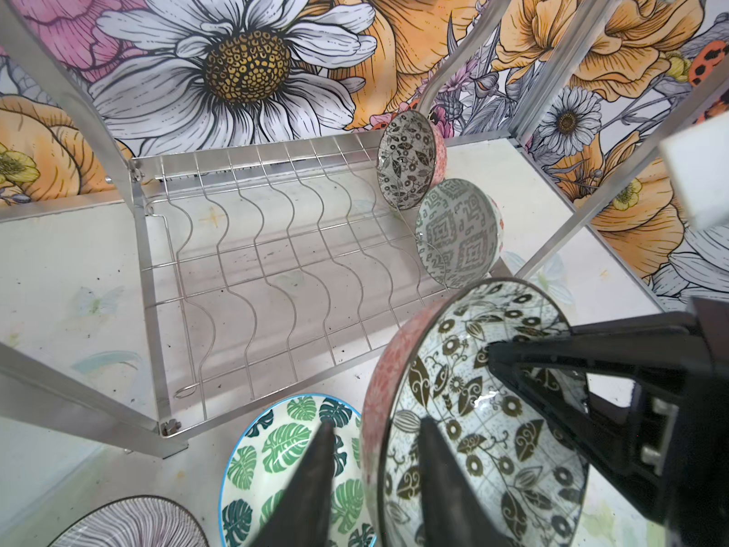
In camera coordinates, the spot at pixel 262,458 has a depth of 26.5 cm.
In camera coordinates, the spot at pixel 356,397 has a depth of 33.0 cm.
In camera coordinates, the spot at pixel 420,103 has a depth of 42.2 cm.
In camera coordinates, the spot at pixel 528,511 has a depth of 6.2 cm.
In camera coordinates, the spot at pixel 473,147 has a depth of 59.4 cm.
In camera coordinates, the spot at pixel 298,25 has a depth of 35.7 cm.
